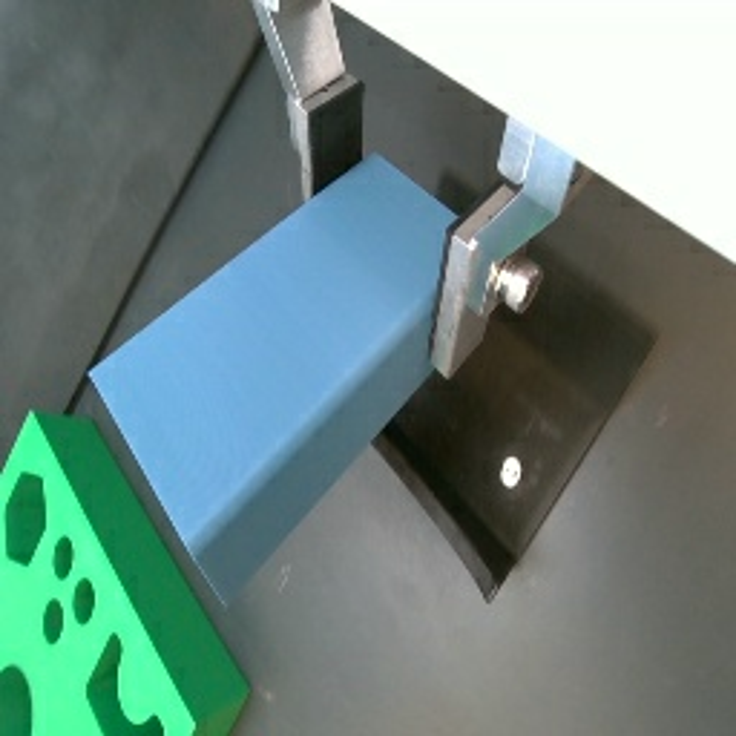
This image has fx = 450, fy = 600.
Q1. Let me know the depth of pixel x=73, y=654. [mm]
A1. It's about 289 millimetres away.

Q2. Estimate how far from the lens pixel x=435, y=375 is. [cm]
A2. It's about 25.8 centimetres away.

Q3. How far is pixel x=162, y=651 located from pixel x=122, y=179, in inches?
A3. I get 10.5 inches.

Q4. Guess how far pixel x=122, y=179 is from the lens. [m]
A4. 0.357 metres from the camera.

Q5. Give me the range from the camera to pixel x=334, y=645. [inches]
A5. I'd estimate 10.6 inches.

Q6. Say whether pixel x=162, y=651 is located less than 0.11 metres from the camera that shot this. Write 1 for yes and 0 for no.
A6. 0

